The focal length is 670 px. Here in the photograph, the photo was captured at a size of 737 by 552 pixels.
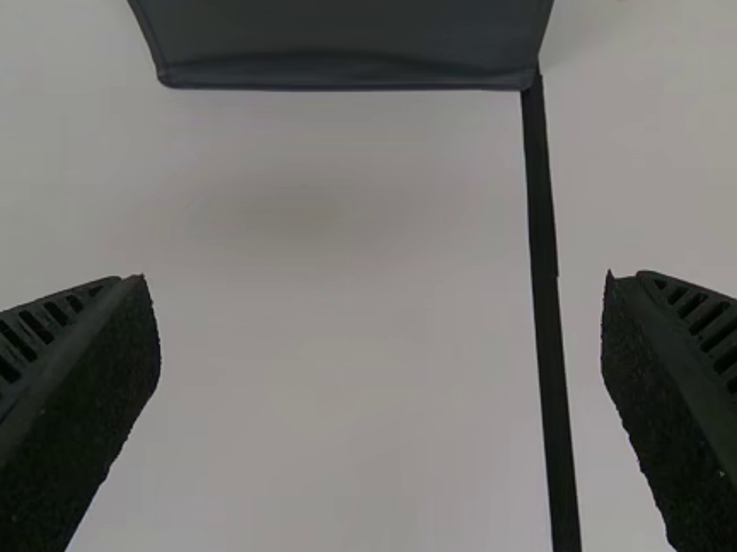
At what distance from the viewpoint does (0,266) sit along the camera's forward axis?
1.570 feet

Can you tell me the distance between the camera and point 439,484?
41.1cm

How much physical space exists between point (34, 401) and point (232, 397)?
360 millimetres

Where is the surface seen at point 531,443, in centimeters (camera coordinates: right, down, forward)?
(10.3, 10.6, 41.8)

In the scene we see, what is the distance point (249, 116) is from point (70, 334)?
446 millimetres

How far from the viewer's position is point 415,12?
0.45m

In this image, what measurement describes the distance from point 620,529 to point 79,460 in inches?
14.97

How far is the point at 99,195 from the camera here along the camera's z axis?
498 mm

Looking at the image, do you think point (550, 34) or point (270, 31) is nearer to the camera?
point (270, 31)

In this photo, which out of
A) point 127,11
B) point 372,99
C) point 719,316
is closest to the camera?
point 719,316

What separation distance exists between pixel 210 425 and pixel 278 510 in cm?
6.8

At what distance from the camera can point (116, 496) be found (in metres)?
0.42

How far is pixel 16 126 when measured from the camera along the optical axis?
0.52m

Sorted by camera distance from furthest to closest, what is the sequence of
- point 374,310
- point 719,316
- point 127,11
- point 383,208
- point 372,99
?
point 127,11, point 372,99, point 383,208, point 374,310, point 719,316

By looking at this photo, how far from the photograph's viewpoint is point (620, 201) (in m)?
0.48

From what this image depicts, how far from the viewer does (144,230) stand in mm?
486

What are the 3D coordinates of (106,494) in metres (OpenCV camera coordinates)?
(-0.155, 0.130, 0.416)

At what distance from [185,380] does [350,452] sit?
116mm

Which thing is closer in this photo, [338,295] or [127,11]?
[338,295]

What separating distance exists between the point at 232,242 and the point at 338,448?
0.16 m

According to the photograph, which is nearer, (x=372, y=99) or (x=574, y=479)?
(x=574, y=479)

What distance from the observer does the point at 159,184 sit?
1.642ft

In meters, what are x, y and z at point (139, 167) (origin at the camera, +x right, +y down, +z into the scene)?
(-0.168, -0.080, 0.506)
